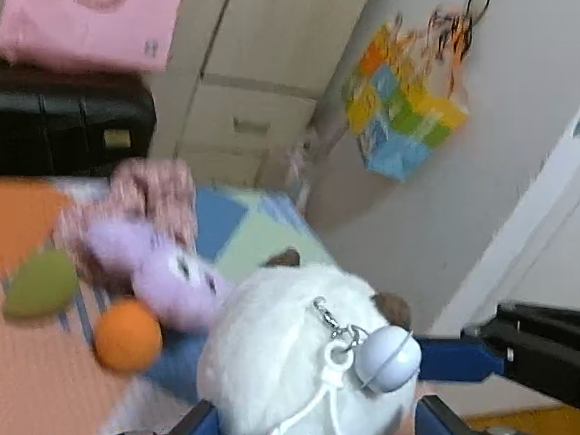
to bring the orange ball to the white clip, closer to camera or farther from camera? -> Closer
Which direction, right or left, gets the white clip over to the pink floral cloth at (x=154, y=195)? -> Left
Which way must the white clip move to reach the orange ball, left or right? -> Left
